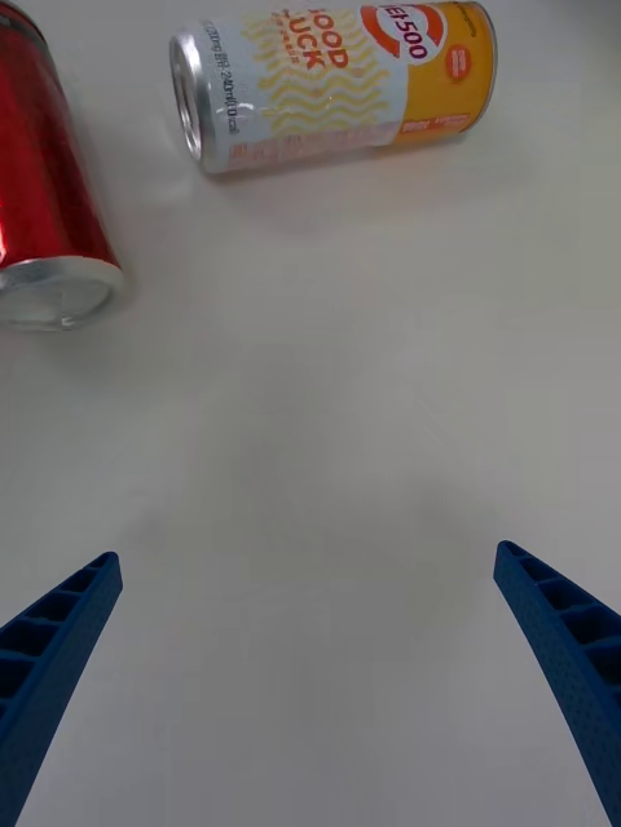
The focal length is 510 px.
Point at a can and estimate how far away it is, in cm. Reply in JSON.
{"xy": [251, 91], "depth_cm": 18.9}
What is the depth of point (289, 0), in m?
0.259
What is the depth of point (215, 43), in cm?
18.5
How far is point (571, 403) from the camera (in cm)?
25.5
